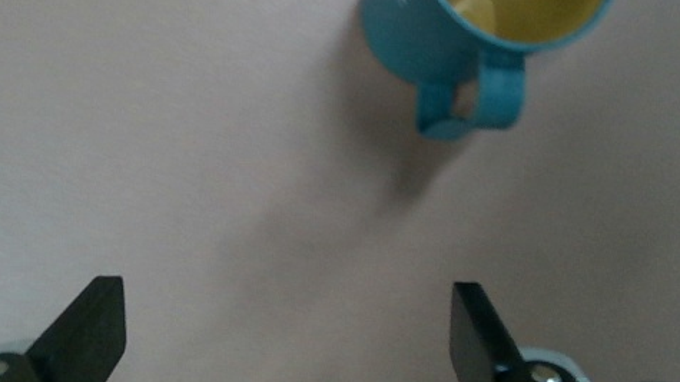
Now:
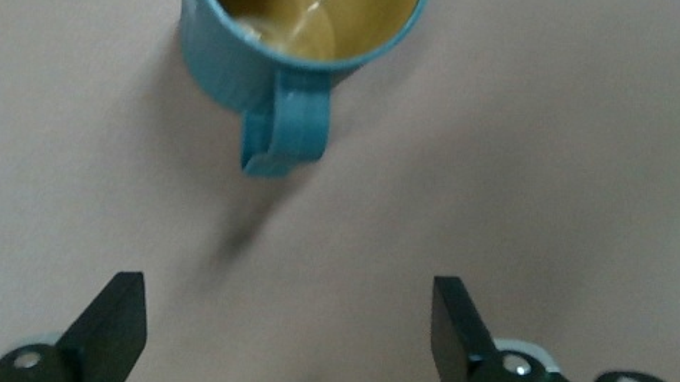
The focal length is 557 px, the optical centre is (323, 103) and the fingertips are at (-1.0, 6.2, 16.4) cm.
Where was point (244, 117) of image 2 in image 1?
[420, 88]
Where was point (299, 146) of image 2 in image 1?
[498, 115]
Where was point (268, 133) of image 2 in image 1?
[447, 103]
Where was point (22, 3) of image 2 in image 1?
out of view
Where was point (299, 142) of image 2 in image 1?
[498, 112]
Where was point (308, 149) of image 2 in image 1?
[506, 118]
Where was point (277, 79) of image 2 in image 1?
[480, 56]
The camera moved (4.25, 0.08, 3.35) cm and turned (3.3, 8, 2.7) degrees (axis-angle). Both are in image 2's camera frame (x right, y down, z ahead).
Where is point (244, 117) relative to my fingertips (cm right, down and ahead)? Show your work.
Match in image 1: (420, 88)
Lens distortion: small
Without the rotation = (420, 88) rotated by (-3.3, -8, -2.7) degrees = (341, 117)
Disparity in x = 341 - 244 = 97 px
Pixels from centre = 341 - 323 = 18 px
Depth = (focal length * move right - pixels from centre * move ahead) / disparity = (557 * 4.25 - 18 * 3.35) / 97 = (2367.25 - 60.3) / 97 = 2306.95 / 97 = 23.8 cm
Right of the camera = (x - centre x) * depth / focal length = (244 - 323) * 23.8 / 557 = -3.4 cm
Down from the camera = (y - centre y) * depth / focal length = (117 - 103) * 23.8 / 557 = 0.6 cm
From the fingertips = (right, down, depth) - fingertips = (-3.4, 0.6, 23.8) - (-1.0, 6.2, 16.4) = (-2.4, -5.6, 7.4) cm
Between the fingers? no
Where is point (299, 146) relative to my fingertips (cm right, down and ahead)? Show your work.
Match in image 1: (498, 115)
Lens distortion: small
Without the rotation = (498, 115) rotated by (-3.3, -8, -2.7) degrees = (417, 140)
Disparity in x = 417 - 299 = 118 px
Pixels from centre = 417 - 323 = 94 px
Depth = (focal length * move right - pixels from centre * move ahead) / disparity = (557 * 4.25 - 94 * 3.35) / 118 = (2367.25 - 314.9) / 118 = 2052.35 / 118 = 17.4 cm
Right of the camera = (x - centre x) * depth / focal length = (299 - 323) * 17.4 / 557 = -0.7 cm
Down from the camera = (y - centre y) * depth / focal length = (146 - 103) * 17.4 / 557 = 1.3 cm
From the fingertips = (right, down, depth) - fingertips = (-0.7, 1.3, 17.4) - (-1.0, 6.2, 16.4) = (0.3, -4.9, 1.0) cm
Between the fingers? no
